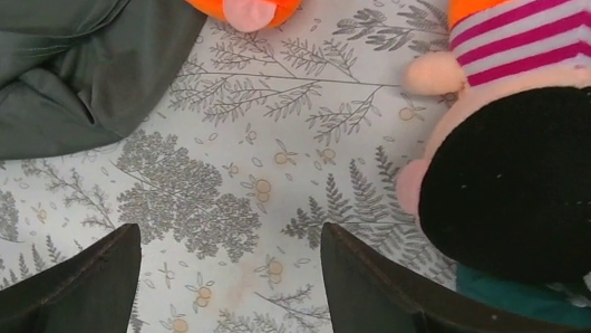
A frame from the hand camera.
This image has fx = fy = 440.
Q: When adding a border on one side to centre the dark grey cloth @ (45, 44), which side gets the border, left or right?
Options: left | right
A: left
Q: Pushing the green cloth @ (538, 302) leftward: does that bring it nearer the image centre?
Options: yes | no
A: yes
